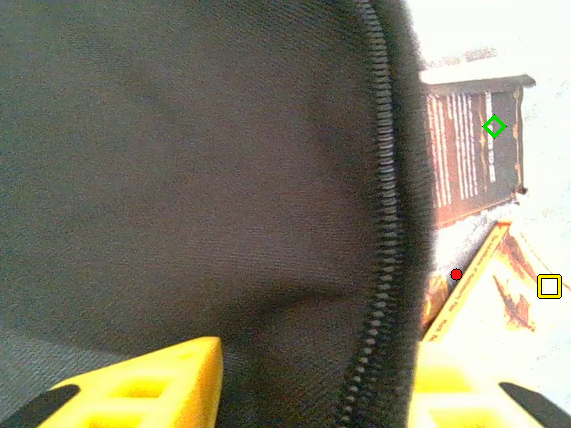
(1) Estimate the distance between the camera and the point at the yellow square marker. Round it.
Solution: 0.37 m
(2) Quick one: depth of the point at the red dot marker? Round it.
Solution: 0.35 m
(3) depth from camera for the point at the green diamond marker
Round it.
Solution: 0.34 m
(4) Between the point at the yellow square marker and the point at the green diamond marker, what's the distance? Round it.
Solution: 0.18 m
